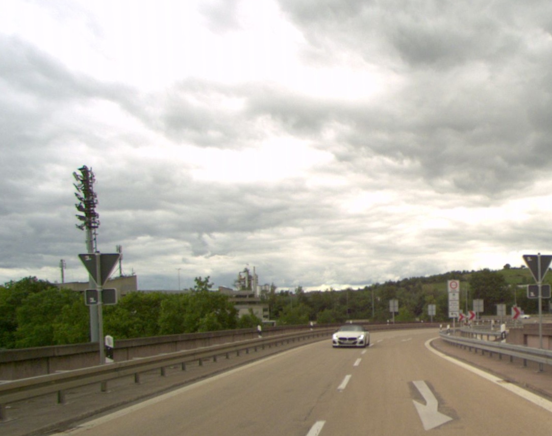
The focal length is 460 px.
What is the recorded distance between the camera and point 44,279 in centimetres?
8200

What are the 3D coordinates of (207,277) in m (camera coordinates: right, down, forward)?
(-6.02, 5.94, 49.57)

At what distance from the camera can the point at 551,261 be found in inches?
400

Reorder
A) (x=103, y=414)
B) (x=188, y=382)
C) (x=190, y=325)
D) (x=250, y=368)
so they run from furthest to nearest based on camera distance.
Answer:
(x=190, y=325) > (x=250, y=368) > (x=188, y=382) > (x=103, y=414)

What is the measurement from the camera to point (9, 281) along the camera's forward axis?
84695mm

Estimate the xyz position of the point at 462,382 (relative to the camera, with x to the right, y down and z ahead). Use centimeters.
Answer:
(446, 391, 1029)

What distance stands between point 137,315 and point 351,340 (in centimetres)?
3012

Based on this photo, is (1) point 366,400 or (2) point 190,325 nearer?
(1) point 366,400

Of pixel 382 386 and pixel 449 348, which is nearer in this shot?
pixel 382 386

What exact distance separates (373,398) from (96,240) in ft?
123

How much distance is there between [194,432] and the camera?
7.46 m

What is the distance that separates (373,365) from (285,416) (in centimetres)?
835

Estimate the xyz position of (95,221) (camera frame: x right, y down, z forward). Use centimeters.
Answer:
(-1297, 75, 4351)

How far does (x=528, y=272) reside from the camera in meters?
10.2

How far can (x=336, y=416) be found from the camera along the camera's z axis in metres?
7.56

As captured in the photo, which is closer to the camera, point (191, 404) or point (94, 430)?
point (94, 430)

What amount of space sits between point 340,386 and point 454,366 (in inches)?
210

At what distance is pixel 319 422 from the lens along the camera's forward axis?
7.22 meters

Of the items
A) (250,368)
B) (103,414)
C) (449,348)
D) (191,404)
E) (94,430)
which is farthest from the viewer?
(449,348)

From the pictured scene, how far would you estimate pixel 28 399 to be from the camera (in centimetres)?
840

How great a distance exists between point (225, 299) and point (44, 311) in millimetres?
31340

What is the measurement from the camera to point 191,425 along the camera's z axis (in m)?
8.02

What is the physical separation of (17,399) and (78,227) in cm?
3709
